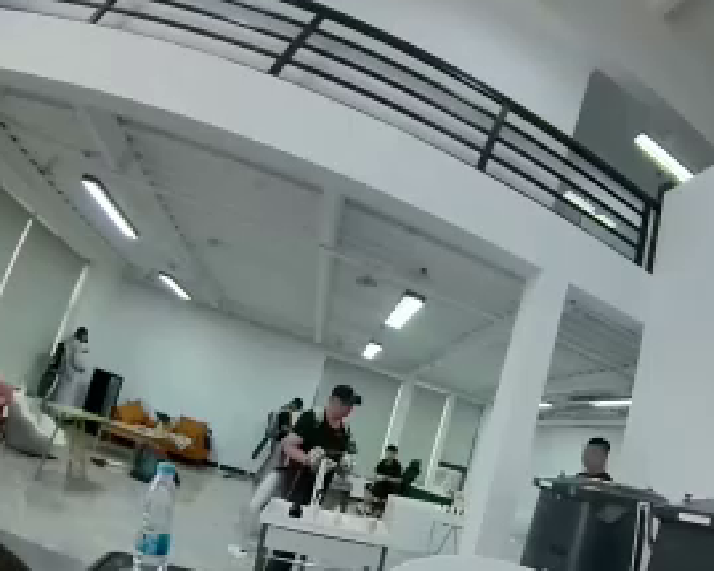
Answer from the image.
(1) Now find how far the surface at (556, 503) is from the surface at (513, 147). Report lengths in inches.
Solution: 91.2 inches
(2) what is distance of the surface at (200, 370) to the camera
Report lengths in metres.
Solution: 6.107 metres
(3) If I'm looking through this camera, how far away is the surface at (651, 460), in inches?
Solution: 68.7 inches
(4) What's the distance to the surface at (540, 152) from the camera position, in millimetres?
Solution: 2835 millimetres
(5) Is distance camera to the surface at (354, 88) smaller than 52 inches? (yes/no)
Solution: No
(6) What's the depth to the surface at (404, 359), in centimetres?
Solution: 576.4 centimetres
